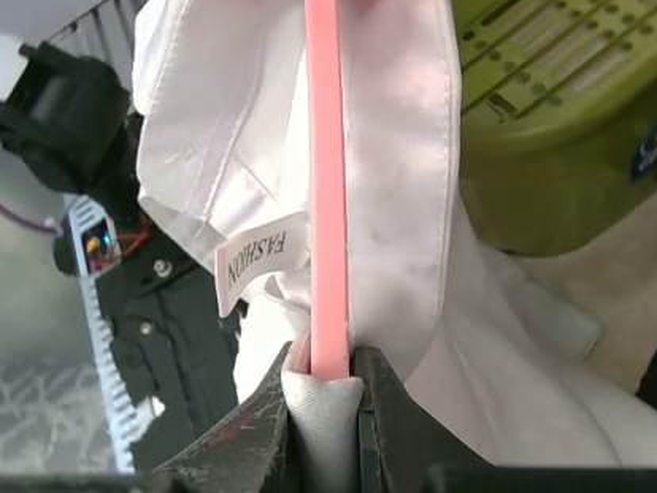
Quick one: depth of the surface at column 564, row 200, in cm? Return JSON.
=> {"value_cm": 30.5}
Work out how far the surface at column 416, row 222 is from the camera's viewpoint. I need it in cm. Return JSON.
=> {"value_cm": 14.3}
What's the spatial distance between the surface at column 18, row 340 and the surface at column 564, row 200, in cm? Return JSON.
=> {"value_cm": 46.1}
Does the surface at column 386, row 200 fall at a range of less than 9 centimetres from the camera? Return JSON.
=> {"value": false}
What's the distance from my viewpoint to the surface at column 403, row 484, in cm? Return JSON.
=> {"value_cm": 6.6}
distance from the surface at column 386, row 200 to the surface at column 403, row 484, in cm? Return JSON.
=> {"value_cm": 8.6}
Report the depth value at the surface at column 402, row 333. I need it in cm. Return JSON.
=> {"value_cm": 14.2}
